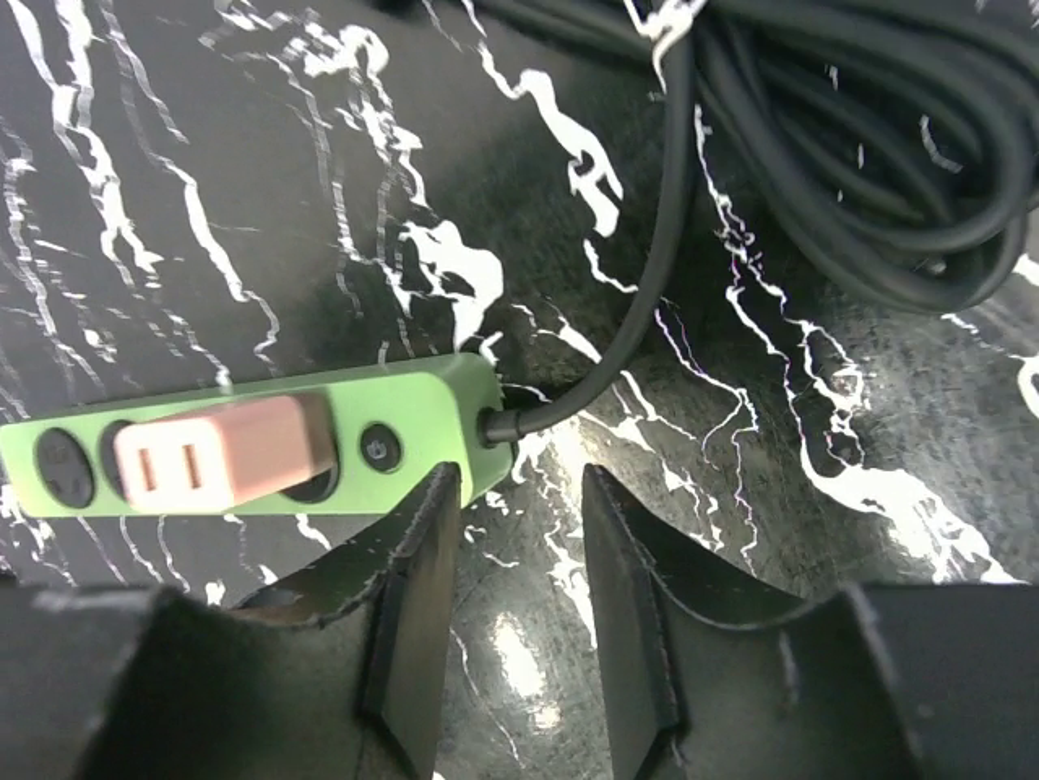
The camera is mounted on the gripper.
> will need to grip the plug at x=221, y=455, how wide is it
0.027 m
> For this image, determine the depth of the long green power strip at x=431, y=398.
0.190 m
> Estimate how far from the lens the plug at x=221, y=455 is.
0.165 m
